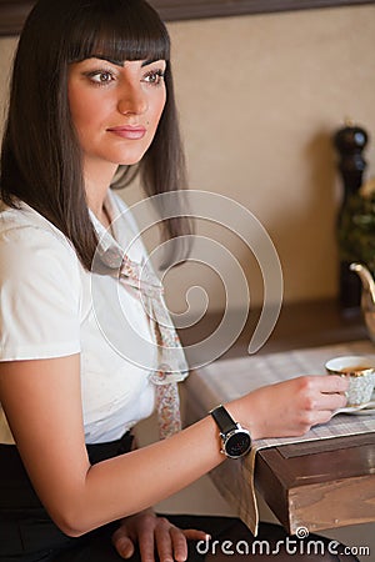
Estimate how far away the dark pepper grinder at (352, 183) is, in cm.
317.8
